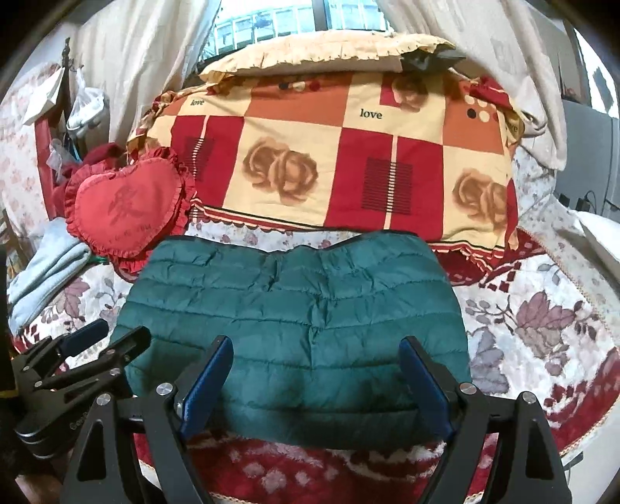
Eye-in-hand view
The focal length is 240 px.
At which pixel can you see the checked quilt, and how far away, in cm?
(x=329, y=163), 53.6 cm
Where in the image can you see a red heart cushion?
(x=124, y=209)
